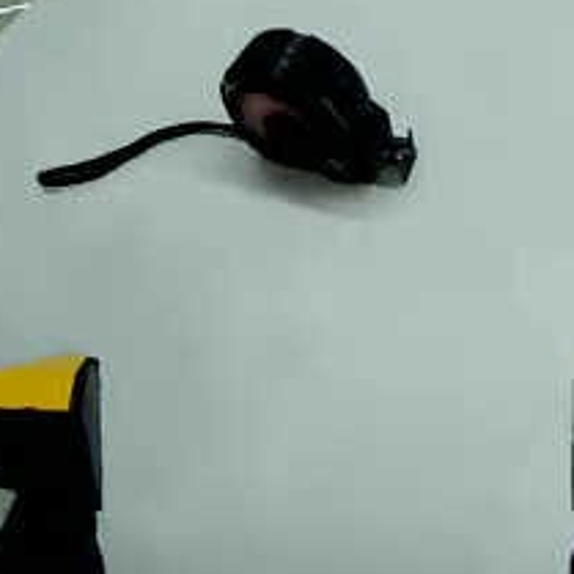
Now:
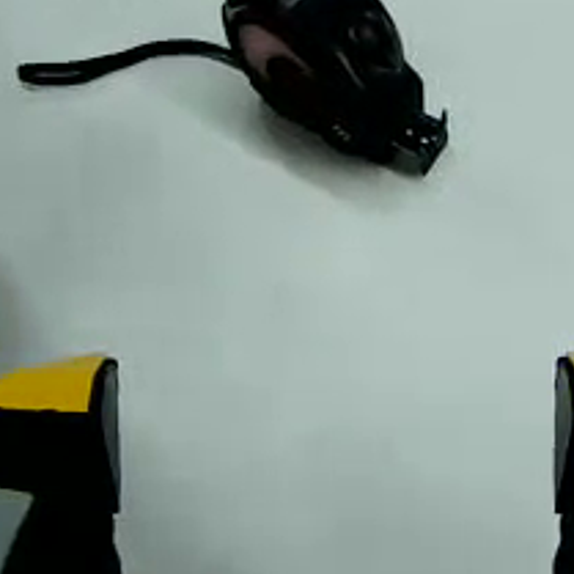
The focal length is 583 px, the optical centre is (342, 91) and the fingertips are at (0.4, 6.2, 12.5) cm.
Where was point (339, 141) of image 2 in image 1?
[334, 172]
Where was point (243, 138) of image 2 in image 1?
[254, 192]
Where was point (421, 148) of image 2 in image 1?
[398, 162]
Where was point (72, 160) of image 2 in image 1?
[105, 244]
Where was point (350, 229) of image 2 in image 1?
[357, 239]
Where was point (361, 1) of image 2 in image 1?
[331, 58]
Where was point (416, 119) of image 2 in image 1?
[388, 142]
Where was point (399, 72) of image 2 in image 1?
[369, 108]
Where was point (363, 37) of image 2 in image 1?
[340, 84]
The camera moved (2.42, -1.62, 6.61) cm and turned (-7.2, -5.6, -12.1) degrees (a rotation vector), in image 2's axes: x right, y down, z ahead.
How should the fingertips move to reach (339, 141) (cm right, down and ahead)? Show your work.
Match in image 1: (334, 172)
Lens distortion: small
Corrected for the turn = (334, 172) rotated by (7.2, 5.6, 12.1) degrees = (382, 101)
Shift in x = 382 - 339 = 43 px
Pixels from centre = 382 - 342 = 40 px
Depth = (focal length · move right - pixels from centre · move ahead) / shift = (583 · 2.42 - 40 · 6.61) / 43 = (1410.86 - 264.4) / 43 = 1146.46 / 43 = 26.7 cm
Right of the camera = (x - centre x) · depth / focal length = (339 - 342) · 26.7 / 583 = -0.1 cm
Down from the camera = (y - centre y) · depth / focal length = (141 - 91) · 26.7 / 583 = 2.3 cm
Offset = (right, down, depth) - fingertips = (-0.1, 2.3, 26.7) - (0.4, 6.2, 12.5) = (-0.5, -3.9, 14.2) cm
Would closing now pinch that exact spot? no
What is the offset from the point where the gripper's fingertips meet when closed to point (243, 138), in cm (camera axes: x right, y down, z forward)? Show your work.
Match in image 1: (254, 192)
Lens distortion: small
Corrected for the turn = (254, 192) rotated by (7.2, 5.6, 12.1) degrees = (301, 103)
Shift in x = 301 - 243 = 58 px
Pixels from centre = 301 - 342 = -41 px
Depth = (focal length · move right - pixels from centre · move ahead) / shift = (583 · 2.42 - (-41) · 6.61) / 58 = (1410.86 - (-271.01)) / 58 = 1681.87 / 58 = 29.0 cm
Right of the camera = (x - centre x) · depth / focal length = (243 - 342) · 29.0 / 583 = -4.9 cm
Down from the camera = (y - centre y) · depth / focal length = (138 - 91) · 29.0 / 583 = 2.3 cm
Offset = (right, down, depth) - fingertips = (-4.9, 2.3, 29.0) - (0.4, 6.2, 12.5) = (-5.3, -3.9, 16.5) cm
Would closing now pinch that exact spot? no
